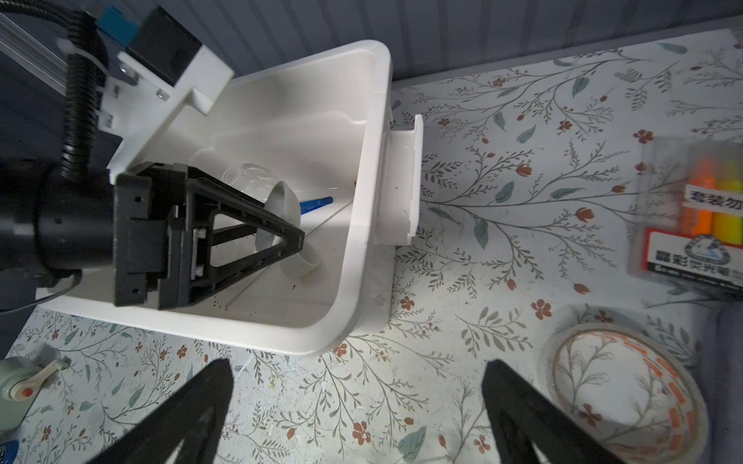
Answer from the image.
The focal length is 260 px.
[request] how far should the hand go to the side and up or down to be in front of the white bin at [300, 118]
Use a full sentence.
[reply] Aligning the claw with the white bin in the gripper frame takes 6.1 cm left and 5.6 cm up.
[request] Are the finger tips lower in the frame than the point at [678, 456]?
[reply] No.
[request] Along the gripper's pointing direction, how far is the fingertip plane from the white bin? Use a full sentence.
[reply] The approach-axis offset between the TCP and the white bin is 25.3 cm.
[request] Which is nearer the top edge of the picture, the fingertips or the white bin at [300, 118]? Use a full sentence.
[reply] The white bin at [300, 118] is nearer the top of the picture than the fingertips.
